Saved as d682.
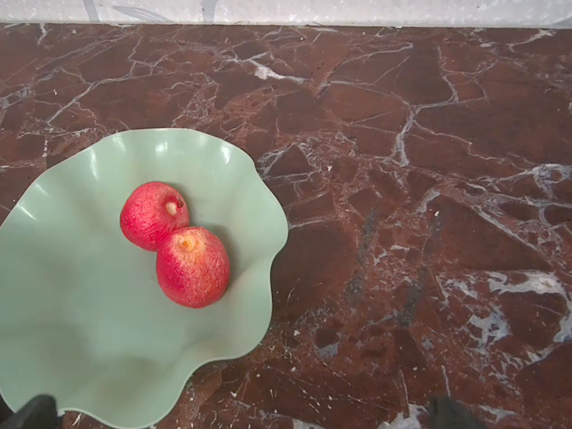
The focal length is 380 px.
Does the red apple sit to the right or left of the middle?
left
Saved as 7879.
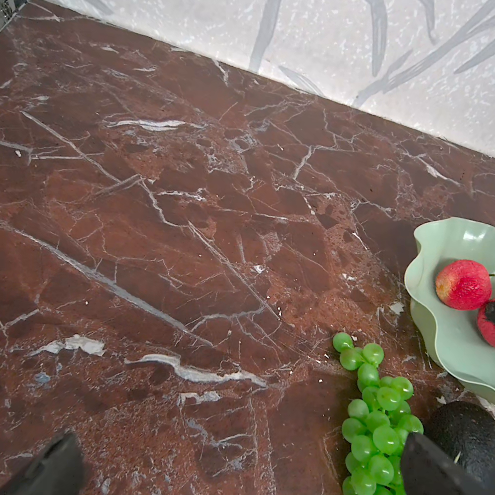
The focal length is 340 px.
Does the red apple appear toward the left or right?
right
